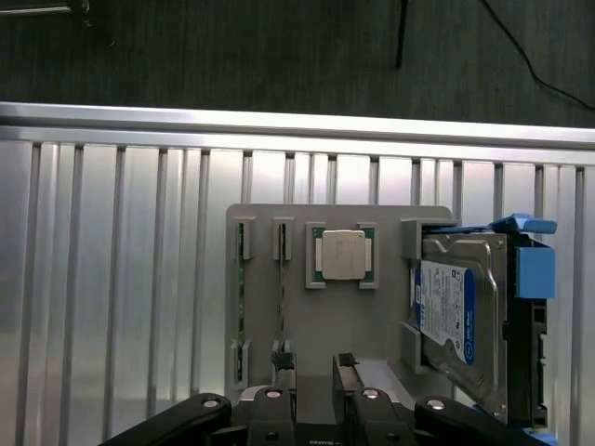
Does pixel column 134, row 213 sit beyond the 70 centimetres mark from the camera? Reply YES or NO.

NO.

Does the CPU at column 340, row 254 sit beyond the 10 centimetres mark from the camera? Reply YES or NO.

YES.

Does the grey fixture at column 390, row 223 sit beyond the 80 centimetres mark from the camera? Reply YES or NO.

NO.

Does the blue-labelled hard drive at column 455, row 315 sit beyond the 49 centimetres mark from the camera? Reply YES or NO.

NO.

